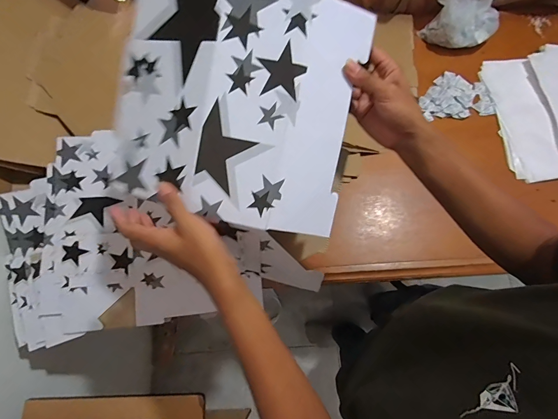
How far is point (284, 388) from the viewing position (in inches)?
14.38

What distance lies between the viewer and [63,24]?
0.835m

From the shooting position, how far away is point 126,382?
3.248ft

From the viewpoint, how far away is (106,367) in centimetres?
96.2

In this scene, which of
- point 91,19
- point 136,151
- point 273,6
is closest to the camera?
point 273,6

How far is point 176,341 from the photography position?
1.398m

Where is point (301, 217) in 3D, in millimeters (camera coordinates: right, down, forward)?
(28, 10, 393)

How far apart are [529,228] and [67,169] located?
884mm

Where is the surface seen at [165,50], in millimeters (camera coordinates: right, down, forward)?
(-144, -203, 406)

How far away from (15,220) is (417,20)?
119.0cm

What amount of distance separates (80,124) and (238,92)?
0.615 metres

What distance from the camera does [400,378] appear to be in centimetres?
33.3

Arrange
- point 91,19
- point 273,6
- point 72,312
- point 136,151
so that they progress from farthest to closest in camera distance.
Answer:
point 91,19 → point 72,312 → point 136,151 → point 273,6

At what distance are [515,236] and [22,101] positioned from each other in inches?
38.88

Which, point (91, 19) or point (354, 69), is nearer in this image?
point (354, 69)

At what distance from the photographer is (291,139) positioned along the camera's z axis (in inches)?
14.61

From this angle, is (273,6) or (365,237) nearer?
(273,6)

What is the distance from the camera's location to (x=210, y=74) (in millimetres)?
377

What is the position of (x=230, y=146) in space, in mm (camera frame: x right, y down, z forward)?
(-57, -75, 379)

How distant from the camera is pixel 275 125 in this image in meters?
0.368

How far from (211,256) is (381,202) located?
55.1 centimetres

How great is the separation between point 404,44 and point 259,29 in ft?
2.431

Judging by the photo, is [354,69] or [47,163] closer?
[354,69]
